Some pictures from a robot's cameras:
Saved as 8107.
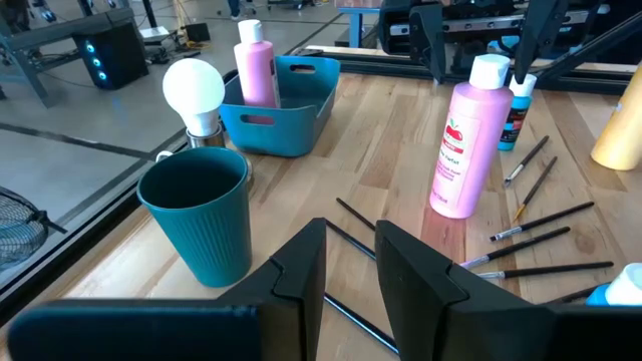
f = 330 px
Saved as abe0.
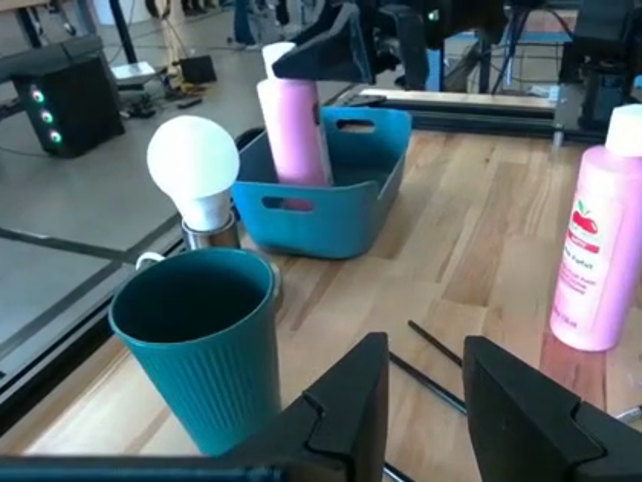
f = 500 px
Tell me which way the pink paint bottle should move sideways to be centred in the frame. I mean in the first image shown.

Left.

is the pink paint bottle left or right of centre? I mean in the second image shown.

Right.

